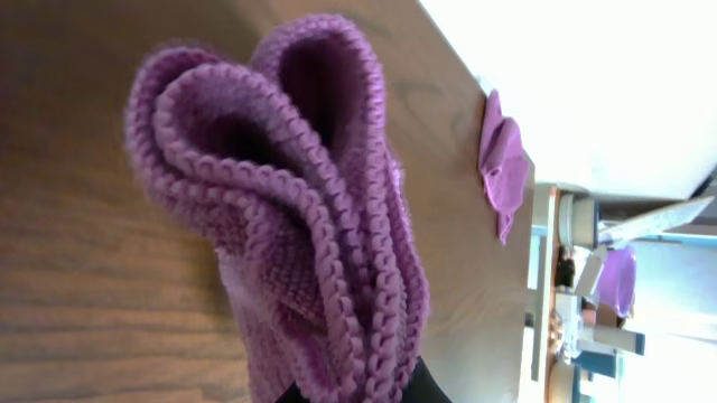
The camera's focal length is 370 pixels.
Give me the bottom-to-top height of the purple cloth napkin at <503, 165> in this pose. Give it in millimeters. About 33 millimetres
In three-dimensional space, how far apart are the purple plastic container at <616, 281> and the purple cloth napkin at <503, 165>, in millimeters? About 1330 millimetres
